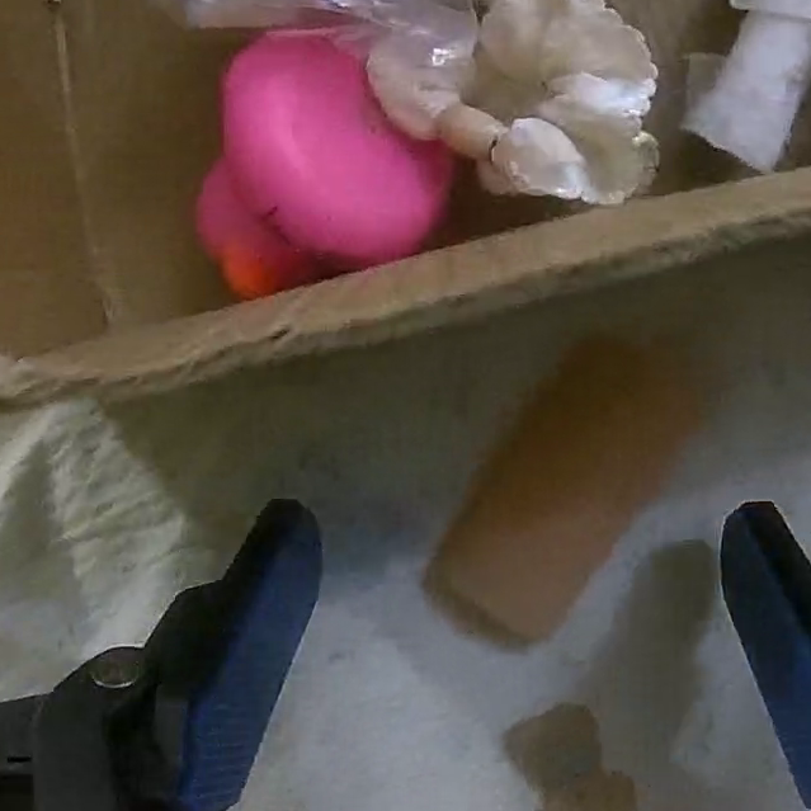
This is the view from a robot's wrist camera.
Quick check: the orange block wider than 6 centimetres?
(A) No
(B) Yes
(A) No

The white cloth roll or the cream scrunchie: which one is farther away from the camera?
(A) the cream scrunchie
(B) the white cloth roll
(B) the white cloth roll

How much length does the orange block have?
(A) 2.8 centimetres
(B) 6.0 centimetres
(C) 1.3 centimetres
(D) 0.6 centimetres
(B) 6.0 centimetres

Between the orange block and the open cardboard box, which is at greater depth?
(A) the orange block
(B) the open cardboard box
(A) the orange block

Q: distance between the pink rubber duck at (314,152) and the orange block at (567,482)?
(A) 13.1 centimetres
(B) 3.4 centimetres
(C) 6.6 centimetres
(C) 6.6 centimetres

